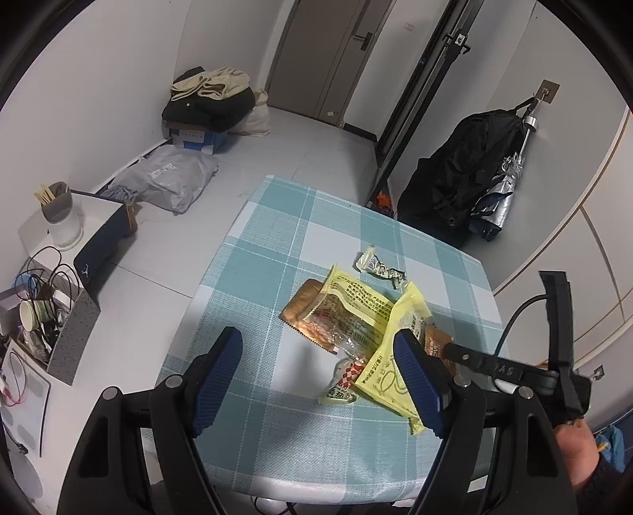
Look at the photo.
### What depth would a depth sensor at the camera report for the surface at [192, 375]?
0.073 m

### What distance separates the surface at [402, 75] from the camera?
1.588 m

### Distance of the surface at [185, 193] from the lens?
0.758 m

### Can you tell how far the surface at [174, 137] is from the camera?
0.983 m

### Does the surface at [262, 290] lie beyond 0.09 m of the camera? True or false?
True

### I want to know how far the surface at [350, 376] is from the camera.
0.182 m

